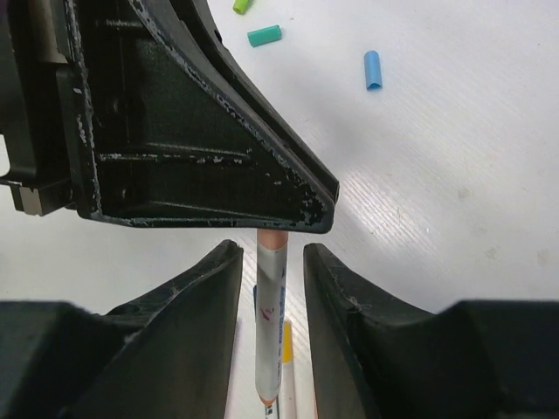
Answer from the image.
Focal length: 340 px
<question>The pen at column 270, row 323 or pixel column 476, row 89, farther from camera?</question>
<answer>Pixel column 476, row 89.</answer>
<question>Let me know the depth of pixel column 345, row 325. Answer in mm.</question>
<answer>66 mm.</answer>
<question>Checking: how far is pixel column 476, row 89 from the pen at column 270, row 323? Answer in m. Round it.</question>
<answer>0.24 m.</answer>
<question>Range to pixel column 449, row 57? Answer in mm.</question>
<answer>272 mm.</answer>
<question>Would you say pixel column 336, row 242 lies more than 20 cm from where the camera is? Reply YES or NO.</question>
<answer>YES.</answer>
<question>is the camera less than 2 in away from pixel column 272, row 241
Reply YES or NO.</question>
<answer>NO.</answer>
